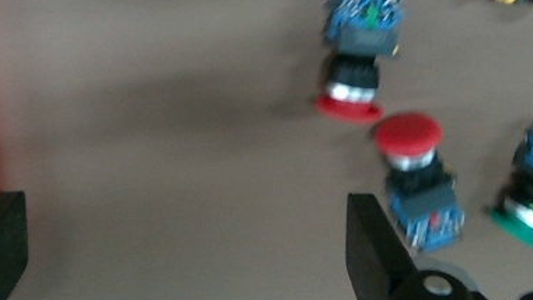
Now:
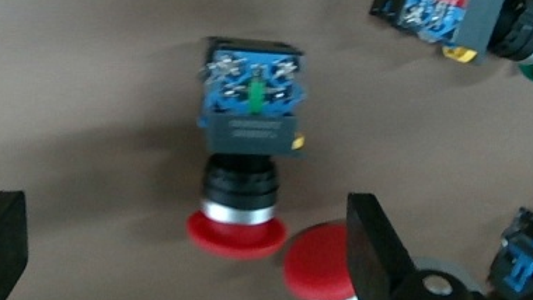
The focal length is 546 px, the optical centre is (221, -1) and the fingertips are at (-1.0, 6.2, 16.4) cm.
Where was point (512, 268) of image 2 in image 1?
[531, 151]
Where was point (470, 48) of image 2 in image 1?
out of view
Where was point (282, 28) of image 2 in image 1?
out of view
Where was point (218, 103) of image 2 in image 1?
[345, 20]
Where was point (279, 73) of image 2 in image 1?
[387, 2]
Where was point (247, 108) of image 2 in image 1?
[365, 24]
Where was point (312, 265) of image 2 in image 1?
[398, 134]
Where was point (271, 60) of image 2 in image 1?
out of view
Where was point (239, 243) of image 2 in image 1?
[351, 114]
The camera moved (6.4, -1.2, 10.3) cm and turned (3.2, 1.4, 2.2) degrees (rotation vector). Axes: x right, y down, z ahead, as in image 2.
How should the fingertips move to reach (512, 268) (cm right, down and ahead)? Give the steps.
Match in image 1: (531, 151)
Lens distortion: small
Without the rotation = (531, 151) rotated by (-3.2, -1.4, -2.2) degrees = (525, 170)
Shift in y = 170 - 268 = -98 px
Pixels from centre = 170 - (-1) = 171 px
Depth = (focal length * move down - pixels from centre * move ahead) / shift = (546 * (-1.2) - 171 * 10.3) / (-98) = (-655.2 - 1761.3) / (-98) = -2416.5 / (-98) = 24.7 cm
Right of the camera: about 13.3 cm
Down from the camera: about 12.4 cm
From the fingertips = (right, down, depth) - fingertips = (13.3, 12.4, 24.7) - (-1.0, 6.2, 16.4) = (14.3, 6.2, 8.3) cm
Between the fingers? no
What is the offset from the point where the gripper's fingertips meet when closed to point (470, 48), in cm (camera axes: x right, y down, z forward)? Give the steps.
Match in image 1: out of view, so can't triangulate
Estimated depth: about 21.0 cm
Right of the camera = (x - centre x) * depth / focal length = (470 - 221) * 21.0 / 546 = 9.6 cm
Down from the camera = (y - centre y) * depth / focal length = (48 - (-1)) * 21.0 / 546 = 1.9 cm
From the fingertips = (right, down, depth) - fingertips = (9.6, 1.9, 21.0) - (-1.0, 6.2, 16.4) = (10.6, -4.3, 4.6) cm
Between the fingers? no
